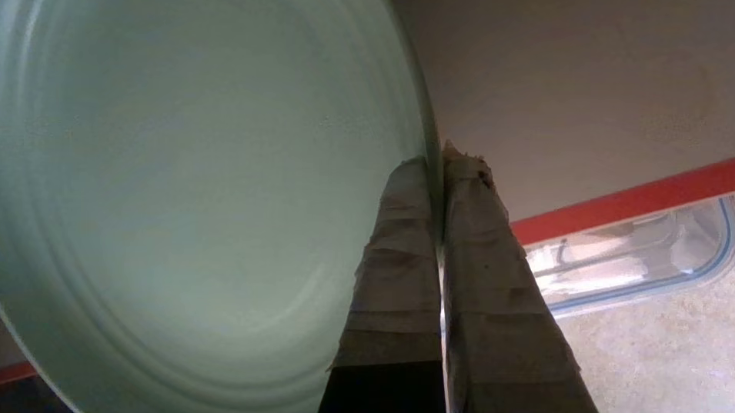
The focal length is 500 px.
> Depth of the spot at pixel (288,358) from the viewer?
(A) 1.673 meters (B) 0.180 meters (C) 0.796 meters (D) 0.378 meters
B
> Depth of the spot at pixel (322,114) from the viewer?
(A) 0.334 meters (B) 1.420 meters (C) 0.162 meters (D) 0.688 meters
C
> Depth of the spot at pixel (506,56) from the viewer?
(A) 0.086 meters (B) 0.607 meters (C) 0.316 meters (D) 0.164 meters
D
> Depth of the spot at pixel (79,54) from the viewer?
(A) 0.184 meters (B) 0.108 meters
A
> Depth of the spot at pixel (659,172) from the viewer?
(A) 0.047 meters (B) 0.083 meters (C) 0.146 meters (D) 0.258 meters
C
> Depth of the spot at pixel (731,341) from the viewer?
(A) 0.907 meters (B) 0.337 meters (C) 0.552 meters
C
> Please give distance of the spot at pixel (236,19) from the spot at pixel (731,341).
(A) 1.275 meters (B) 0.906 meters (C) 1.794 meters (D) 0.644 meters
D
